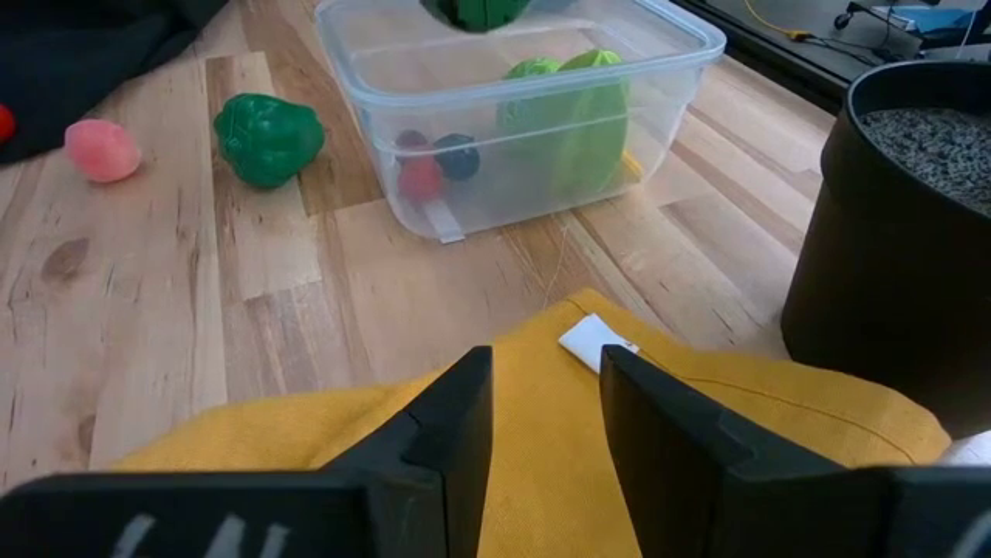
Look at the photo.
<question>Looking at the picture, what's the actual width of the green toy pepper seen at (270, 130)?
(a) 3 centimeters
(b) 5 centimeters</question>
<answer>b</answer>
<question>Please give distance of the small white tag seen at (582, 340) from the green toy pepper seen at (270, 130).
(a) 40 centimeters
(b) 19 centimeters
(c) 85 centimeters</question>
<answer>b</answer>
